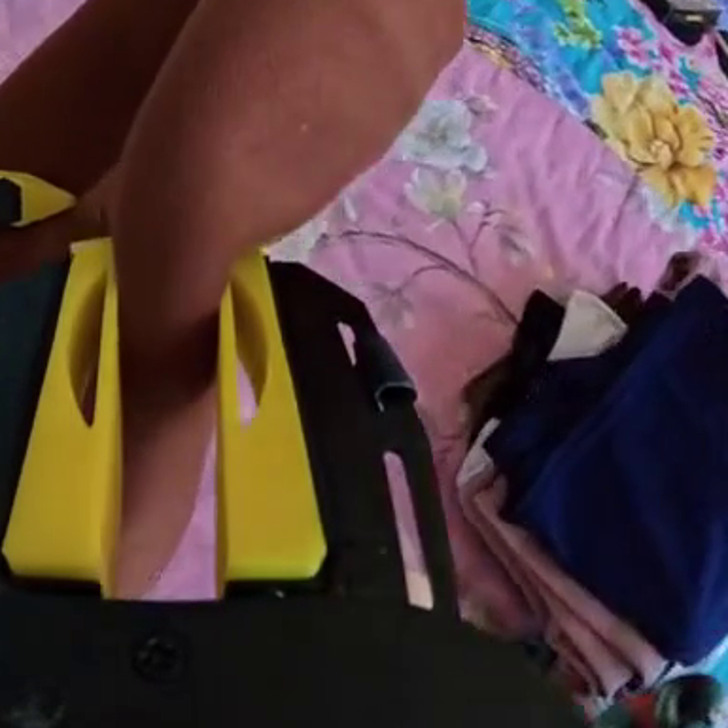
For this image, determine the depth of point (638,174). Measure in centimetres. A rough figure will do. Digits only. 59
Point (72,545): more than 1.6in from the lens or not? Yes
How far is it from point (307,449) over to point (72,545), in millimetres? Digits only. 35
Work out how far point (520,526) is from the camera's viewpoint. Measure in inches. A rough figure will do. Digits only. 17
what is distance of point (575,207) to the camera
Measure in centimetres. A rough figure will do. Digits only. 55
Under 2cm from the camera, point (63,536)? No
